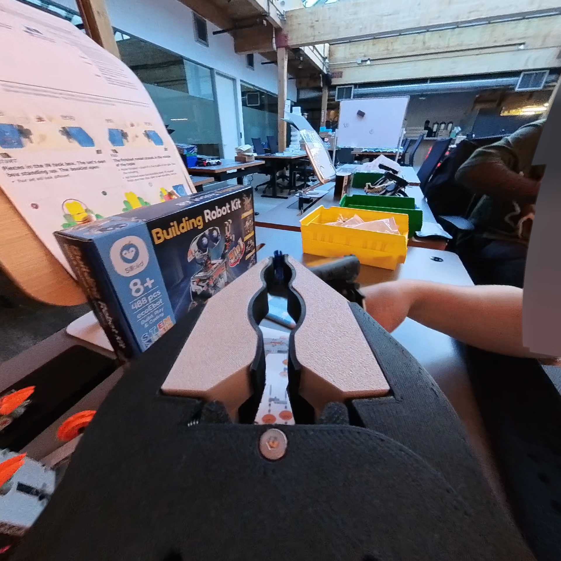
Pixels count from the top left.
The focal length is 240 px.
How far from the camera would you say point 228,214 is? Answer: 0.413 m.
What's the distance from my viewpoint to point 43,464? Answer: 0.240 m.
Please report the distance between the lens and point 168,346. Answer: 0.078 m.
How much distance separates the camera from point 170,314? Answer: 0.335 m.
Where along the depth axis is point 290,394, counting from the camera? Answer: 0.317 m.
